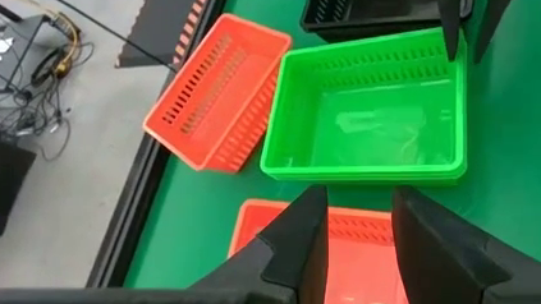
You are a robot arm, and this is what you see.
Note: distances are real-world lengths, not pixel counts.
The Euclidean distance from pixel (365, 88) to pixel (82, 259) measures 163.5 centimeters.
The Euclidean distance from pixel (333, 189) to pixel (374, 284) measures 8.8 centimeters.
The Euclidean distance from pixel (50, 174) to pixel (168, 9) measures 95.5 centimeters.
The nearer to the camera, of pixel (333, 189) and pixel (168, 9), is pixel (333, 189).
Of pixel (357, 4) and pixel (374, 284), the more distant from the viewpoint is pixel (357, 4).
Pixel (50, 174) is at a depth of 206.2 centimeters.
Seen from the camera, of pixel (365, 88) and pixel (82, 259) the further one is pixel (82, 259).
